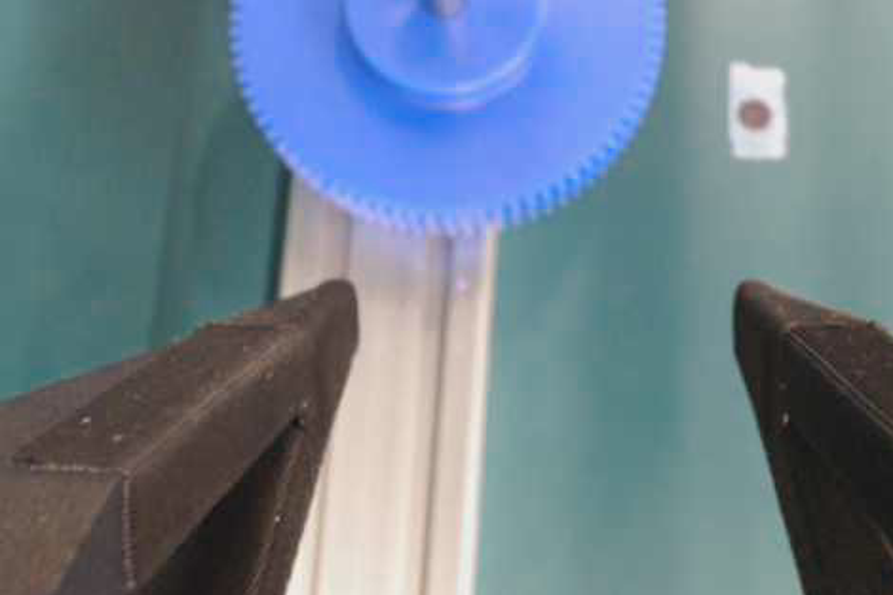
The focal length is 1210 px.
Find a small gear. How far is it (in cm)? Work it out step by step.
Position in the image: (449, 8)
Edge pixels: (232, 32), (664, 32)
Size in pixels = 664 - 232 = 432 px
Actual size ≈ 11.9 cm
Distance = focal length × actual size / size in pixels = 1210 × 11.9 / 432 = 33.3 cm
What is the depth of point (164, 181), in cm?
37.8
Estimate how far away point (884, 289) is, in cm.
37.0
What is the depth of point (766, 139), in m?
0.384
